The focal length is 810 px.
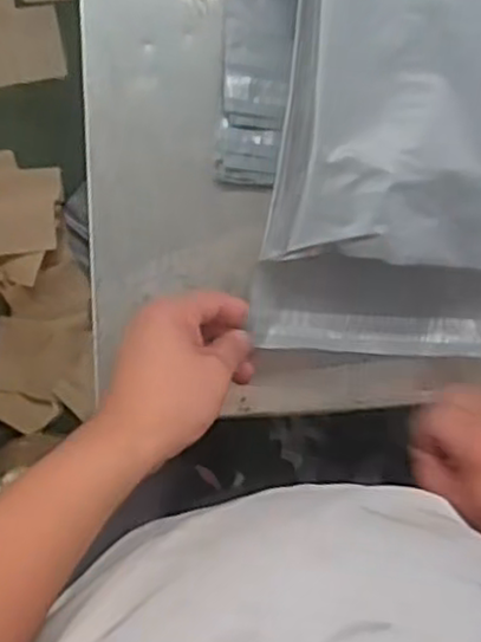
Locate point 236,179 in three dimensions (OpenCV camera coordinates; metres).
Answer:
(-0.002, -0.107, 0.606)

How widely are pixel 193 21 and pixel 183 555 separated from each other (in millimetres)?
402

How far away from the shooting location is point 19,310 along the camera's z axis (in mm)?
1412

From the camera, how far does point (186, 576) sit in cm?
37.6

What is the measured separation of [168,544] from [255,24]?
1.266 ft

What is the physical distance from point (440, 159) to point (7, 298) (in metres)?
1.034

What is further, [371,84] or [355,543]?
[371,84]

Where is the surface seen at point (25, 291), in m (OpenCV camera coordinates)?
(-0.364, -0.052, 1.399)

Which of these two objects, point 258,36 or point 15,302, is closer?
point 258,36

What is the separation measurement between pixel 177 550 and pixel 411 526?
0.118m

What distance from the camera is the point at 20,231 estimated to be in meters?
1.388

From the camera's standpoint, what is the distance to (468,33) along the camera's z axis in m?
0.528

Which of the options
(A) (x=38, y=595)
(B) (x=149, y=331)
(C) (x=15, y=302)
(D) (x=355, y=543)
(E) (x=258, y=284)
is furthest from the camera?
(C) (x=15, y=302)

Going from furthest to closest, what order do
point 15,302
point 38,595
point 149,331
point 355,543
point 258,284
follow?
point 15,302 → point 258,284 → point 149,331 → point 38,595 → point 355,543

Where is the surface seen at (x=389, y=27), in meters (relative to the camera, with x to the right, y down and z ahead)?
(0.099, -0.194, 0.523)

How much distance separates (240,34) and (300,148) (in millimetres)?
130

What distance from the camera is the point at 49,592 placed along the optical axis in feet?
1.500

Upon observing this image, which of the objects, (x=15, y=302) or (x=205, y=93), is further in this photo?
(x=15, y=302)

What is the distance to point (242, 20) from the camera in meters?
0.608

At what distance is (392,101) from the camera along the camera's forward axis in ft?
1.723

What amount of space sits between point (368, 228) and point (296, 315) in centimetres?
11.1

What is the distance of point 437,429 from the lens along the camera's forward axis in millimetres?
579

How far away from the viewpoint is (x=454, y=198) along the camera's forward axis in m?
0.530
